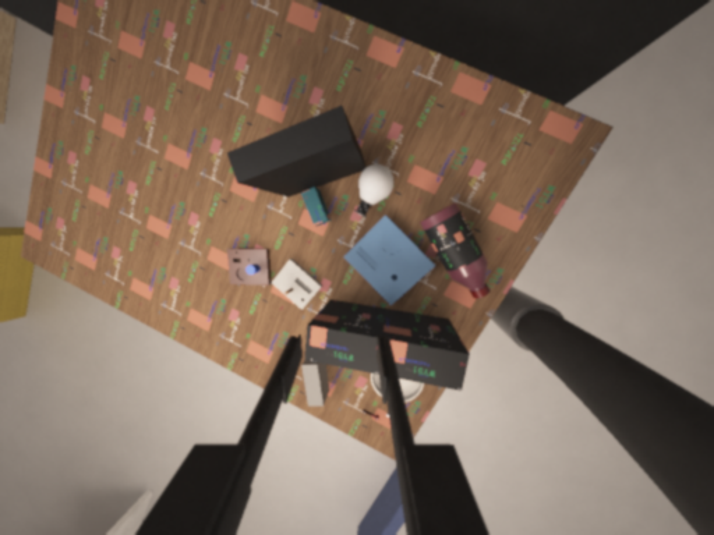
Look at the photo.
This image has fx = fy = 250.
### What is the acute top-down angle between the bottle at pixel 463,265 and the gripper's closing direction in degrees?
59

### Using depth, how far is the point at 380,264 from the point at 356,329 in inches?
5.3

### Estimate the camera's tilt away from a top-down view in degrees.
13

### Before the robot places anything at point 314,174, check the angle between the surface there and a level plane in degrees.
90

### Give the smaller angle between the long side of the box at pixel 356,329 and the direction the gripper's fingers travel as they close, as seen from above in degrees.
7

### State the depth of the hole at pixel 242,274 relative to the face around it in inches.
0.2

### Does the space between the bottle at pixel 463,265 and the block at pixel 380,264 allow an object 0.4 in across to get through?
yes

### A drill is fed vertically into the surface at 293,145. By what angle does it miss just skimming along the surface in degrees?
90

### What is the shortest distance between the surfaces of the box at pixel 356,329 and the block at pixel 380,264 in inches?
0.5

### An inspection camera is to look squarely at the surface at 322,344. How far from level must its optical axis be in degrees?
90

